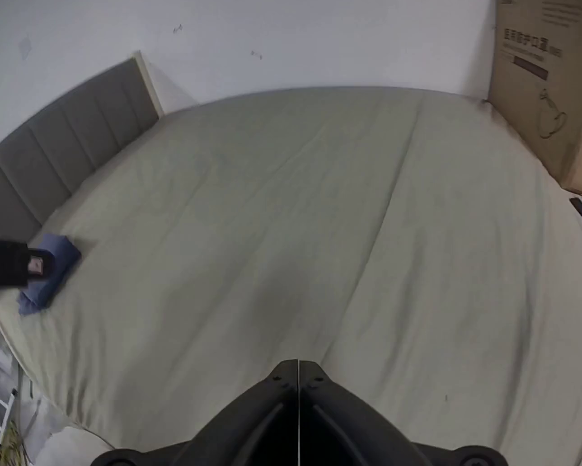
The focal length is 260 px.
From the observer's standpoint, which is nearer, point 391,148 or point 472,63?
point 391,148

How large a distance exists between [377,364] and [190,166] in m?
0.569

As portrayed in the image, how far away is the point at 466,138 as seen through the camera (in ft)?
1.623

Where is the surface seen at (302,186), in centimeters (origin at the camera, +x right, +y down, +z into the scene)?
(1.9, -7.9, 43.2)

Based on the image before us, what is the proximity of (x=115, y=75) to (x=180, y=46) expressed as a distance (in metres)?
0.312

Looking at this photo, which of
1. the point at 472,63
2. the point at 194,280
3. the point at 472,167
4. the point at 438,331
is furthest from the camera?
the point at 472,63

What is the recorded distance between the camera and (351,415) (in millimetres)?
62

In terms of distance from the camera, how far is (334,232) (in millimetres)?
344

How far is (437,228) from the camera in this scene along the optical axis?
0.320 m

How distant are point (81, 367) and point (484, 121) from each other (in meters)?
1.060

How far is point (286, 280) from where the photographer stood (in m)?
0.303

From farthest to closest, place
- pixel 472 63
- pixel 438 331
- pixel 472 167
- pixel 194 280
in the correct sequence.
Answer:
pixel 472 63, pixel 472 167, pixel 194 280, pixel 438 331

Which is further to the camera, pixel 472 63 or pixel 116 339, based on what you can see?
pixel 472 63

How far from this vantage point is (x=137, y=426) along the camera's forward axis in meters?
0.198

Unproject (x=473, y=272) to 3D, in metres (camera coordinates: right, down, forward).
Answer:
(0.225, 0.044, 0.261)

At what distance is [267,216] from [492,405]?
0.378 m

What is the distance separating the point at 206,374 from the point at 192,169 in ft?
1.529

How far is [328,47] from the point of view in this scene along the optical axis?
2.646 feet

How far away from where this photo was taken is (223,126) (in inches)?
29.32

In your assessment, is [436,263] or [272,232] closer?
[436,263]

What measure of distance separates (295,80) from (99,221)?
86.7 cm

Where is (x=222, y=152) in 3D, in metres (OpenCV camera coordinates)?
(-0.167, -0.198, 0.597)

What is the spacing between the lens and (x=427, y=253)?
0.294 metres
